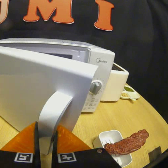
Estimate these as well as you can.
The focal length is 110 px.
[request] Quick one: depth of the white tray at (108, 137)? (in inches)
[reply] That's 12 inches.
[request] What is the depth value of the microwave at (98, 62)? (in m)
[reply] Maybe 0.28 metres.
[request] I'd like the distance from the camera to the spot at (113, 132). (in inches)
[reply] Estimated at 11 inches.
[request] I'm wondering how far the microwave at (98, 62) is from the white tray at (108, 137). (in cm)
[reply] That's roughly 25 centimetres.
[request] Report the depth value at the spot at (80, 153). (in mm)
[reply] Its depth is about 74 millimetres.
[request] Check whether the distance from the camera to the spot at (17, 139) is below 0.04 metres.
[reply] no
